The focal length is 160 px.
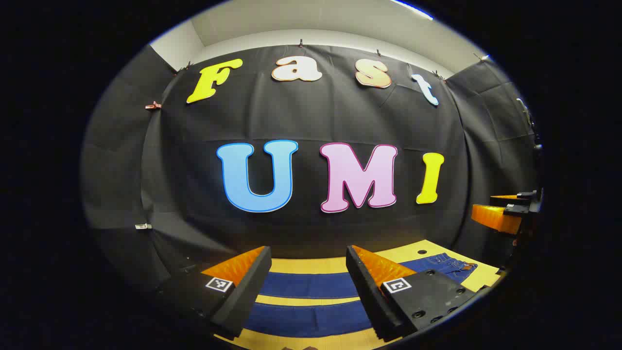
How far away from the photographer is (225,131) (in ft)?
1.809

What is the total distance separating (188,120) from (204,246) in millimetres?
668

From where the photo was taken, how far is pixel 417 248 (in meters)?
0.551

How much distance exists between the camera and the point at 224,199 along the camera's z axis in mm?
560

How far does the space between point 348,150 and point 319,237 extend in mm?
418

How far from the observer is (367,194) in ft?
2.024

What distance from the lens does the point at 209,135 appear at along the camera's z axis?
0.547 meters

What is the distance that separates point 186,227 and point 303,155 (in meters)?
0.628

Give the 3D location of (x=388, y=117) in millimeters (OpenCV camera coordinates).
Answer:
(366, -323, 617)

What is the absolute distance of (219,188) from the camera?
55.8 centimetres

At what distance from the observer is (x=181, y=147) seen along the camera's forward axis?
0.537 meters

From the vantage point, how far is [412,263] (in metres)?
0.435

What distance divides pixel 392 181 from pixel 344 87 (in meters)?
0.538

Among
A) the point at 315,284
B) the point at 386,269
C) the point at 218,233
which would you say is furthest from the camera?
the point at 218,233

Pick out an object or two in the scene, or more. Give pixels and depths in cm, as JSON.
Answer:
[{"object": "black cloth wall", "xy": [311, 121], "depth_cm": 58.6}, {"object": "yellow table", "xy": [301, 265], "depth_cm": 54.3}]

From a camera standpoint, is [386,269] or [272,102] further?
[272,102]

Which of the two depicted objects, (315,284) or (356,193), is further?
(356,193)

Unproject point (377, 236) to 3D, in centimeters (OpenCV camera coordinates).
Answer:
(30.2, 30.1, 60.5)
